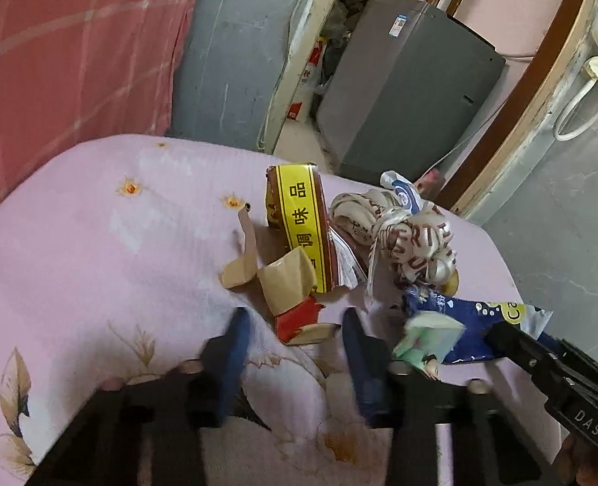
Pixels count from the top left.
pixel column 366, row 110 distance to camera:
941 millimetres
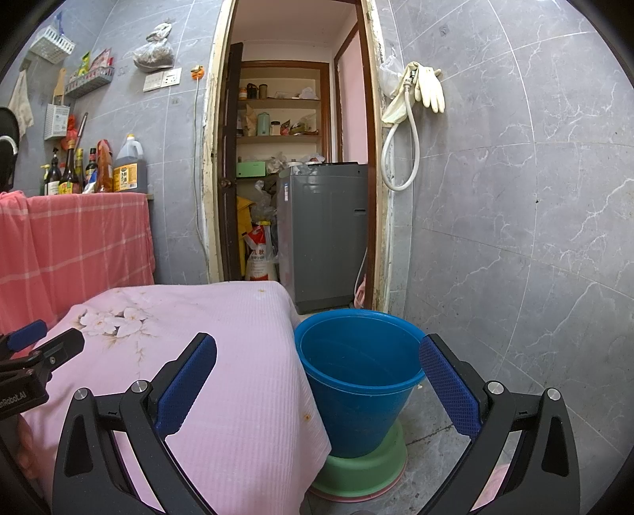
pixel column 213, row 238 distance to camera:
869 millimetres
